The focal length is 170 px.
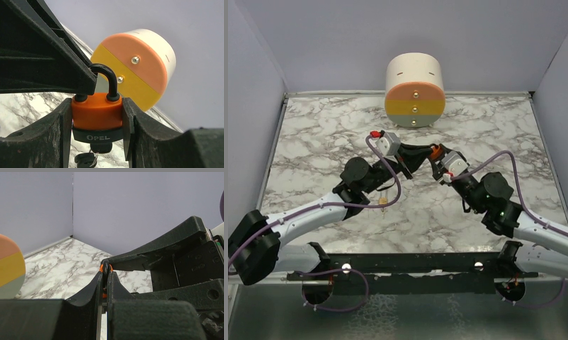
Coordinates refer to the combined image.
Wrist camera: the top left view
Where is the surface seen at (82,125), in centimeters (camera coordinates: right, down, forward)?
(-2.4, 3.3, 13.7)

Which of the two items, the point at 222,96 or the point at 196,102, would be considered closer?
the point at 222,96

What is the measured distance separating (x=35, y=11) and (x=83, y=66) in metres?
0.045

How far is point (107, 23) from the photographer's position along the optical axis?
0.694m

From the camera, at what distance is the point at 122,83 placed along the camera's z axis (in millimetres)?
484

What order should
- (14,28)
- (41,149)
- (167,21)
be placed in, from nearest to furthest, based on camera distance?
(41,149) → (14,28) → (167,21)

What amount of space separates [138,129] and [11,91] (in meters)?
0.084

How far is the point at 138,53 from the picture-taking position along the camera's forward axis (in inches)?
17.12

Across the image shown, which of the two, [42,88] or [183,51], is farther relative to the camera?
[183,51]

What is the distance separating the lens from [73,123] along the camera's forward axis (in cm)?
13.9

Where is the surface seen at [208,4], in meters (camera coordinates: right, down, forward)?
(0.292, -0.241, 0.515)

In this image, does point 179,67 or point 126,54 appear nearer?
point 126,54

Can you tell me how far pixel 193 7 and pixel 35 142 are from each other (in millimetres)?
612

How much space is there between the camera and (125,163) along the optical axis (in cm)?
46.7

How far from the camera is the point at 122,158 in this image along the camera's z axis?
0.472 metres

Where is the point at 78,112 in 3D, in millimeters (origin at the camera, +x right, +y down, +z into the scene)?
(-27, 22, 134)

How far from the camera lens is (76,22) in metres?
0.764

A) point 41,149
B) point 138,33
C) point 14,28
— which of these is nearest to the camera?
point 41,149

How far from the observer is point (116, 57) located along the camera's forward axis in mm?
465

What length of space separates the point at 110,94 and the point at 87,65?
1.17 inches

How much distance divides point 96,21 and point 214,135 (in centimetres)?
73.8

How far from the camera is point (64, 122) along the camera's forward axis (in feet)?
0.350

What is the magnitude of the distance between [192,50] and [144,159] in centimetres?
59.4
